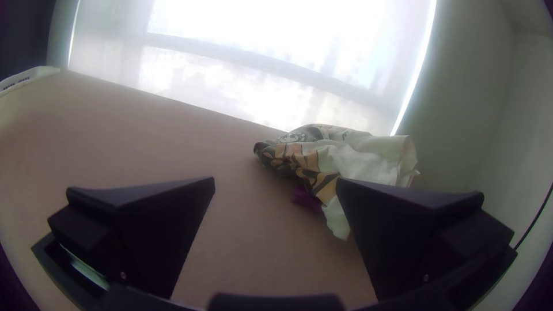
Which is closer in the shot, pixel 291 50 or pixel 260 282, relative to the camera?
pixel 260 282

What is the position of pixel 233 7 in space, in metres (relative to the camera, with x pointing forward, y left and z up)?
(0.646, 0.171, 0.486)

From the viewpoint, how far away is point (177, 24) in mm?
676

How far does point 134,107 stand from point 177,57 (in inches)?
16.19

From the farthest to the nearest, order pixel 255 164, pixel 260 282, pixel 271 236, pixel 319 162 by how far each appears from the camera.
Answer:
pixel 255 164 > pixel 319 162 > pixel 271 236 > pixel 260 282

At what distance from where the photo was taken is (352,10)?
0.609 m

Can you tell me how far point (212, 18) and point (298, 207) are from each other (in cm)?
74.2

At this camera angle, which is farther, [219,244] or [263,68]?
[263,68]

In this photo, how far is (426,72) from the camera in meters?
0.618

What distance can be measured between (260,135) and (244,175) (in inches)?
7.25

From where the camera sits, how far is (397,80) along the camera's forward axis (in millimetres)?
686

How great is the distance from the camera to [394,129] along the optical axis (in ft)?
2.481

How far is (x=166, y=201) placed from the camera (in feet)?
0.198

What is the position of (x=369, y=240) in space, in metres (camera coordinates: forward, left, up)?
(0.069, -0.039, -0.046)

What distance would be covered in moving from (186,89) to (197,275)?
0.768 m

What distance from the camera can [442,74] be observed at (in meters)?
0.543

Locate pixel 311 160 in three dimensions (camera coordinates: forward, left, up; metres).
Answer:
(0.306, -0.055, -0.045)

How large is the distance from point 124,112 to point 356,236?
51.0 centimetres

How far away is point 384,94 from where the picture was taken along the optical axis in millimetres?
712

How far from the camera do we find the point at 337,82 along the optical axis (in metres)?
0.715

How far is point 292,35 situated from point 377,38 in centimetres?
33.4

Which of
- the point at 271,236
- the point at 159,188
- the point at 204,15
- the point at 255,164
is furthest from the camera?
the point at 204,15

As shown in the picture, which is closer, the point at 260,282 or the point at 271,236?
the point at 260,282
